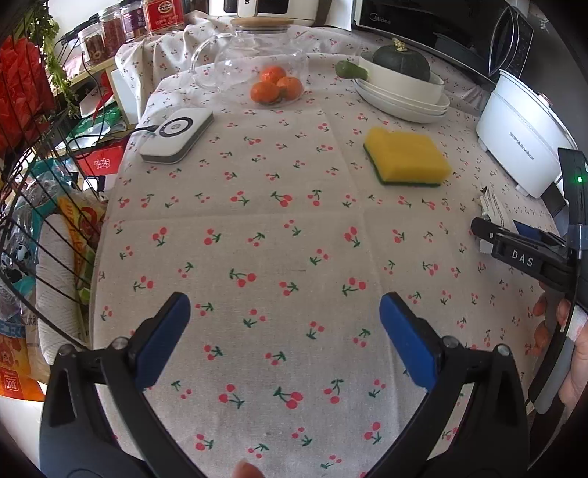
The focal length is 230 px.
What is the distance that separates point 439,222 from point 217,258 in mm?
208

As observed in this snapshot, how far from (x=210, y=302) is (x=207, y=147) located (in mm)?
162

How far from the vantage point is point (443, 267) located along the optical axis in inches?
6.37

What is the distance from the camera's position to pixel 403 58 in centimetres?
23.1

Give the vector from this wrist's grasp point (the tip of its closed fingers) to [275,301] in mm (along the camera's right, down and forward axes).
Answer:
(-6, 12, 14)

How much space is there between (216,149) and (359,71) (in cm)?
24.1

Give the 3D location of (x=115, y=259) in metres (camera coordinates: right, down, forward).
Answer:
(-0.141, 0.023, 0.149)

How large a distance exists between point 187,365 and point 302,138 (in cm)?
23.9

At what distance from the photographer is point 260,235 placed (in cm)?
17.0

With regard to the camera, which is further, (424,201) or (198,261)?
(424,201)

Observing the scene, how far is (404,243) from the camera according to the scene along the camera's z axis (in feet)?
0.568

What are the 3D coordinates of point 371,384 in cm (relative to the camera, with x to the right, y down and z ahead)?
(5.7, 10.0, 11.5)

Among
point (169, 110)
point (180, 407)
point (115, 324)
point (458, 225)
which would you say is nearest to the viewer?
point (180, 407)

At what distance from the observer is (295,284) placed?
151mm

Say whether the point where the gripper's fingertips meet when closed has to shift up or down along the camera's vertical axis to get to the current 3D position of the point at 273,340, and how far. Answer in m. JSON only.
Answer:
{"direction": "down", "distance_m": 0.034}

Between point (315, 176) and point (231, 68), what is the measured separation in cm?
19.5

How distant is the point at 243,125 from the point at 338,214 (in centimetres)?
15.7

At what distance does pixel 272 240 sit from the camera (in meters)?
0.168

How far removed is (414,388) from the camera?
0.361 ft

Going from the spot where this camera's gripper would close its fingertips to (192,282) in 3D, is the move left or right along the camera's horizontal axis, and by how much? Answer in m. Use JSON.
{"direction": "left", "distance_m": 0.065}

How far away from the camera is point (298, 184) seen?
19.8cm

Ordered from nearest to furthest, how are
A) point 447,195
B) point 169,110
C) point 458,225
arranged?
1. point 458,225
2. point 447,195
3. point 169,110

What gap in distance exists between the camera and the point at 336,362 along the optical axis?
0.123m

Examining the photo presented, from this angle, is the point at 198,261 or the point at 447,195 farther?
the point at 447,195

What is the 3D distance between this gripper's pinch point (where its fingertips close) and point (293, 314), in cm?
2.2

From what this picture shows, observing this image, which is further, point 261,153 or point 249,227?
point 261,153

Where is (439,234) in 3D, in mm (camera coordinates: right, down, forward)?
(149, 3, 180)
